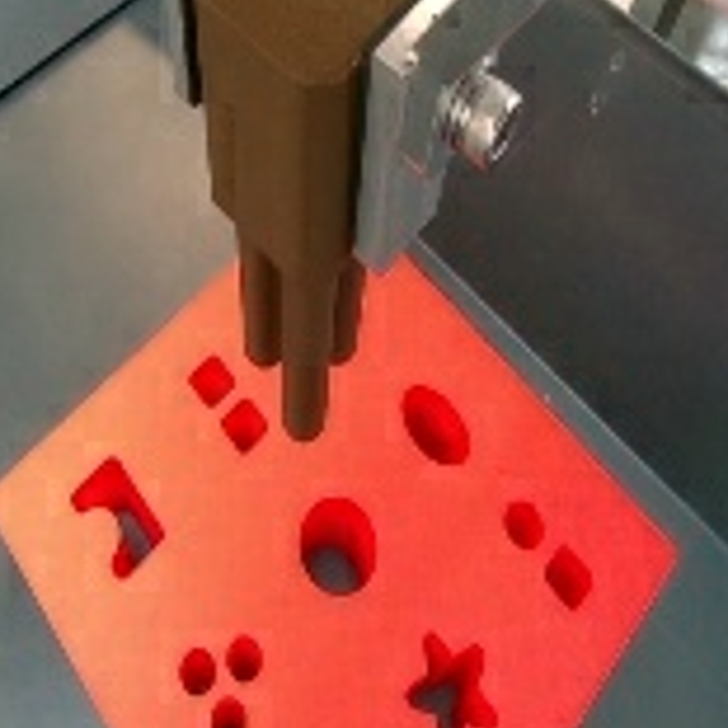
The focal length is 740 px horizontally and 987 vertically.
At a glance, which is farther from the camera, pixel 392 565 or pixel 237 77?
pixel 392 565

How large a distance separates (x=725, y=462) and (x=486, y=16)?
347mm

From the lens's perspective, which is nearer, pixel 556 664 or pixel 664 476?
pixel 556 664

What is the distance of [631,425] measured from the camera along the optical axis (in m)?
0.432

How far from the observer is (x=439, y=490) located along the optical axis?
35.8 centimetres

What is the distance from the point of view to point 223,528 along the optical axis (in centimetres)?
33.4

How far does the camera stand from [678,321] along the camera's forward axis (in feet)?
1.264

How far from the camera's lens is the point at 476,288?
1.507 ft

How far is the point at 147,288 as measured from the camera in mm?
434

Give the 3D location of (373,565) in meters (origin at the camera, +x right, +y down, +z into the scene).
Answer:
(0.003, 0.069, 0.347)

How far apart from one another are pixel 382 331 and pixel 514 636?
0.126 m

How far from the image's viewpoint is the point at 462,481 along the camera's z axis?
362 millimetres

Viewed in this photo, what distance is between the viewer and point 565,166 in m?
0.387

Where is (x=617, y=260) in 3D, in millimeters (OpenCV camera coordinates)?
(127, -40, 391)

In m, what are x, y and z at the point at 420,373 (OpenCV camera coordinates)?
(0.027, 0.003, 0.381)

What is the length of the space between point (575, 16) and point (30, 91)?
0.358m

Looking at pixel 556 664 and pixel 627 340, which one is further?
pixel 627 340

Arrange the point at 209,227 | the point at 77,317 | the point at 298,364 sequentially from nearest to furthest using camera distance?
the point at 298,364 < the point at 77,317 < the point at 209,227

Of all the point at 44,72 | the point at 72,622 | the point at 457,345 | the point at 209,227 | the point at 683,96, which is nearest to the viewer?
the point at 72,622

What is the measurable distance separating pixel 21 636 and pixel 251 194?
0.955 feet

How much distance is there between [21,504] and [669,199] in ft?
1.044

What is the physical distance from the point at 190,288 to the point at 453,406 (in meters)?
0.169

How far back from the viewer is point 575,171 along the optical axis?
38.5 centimetres
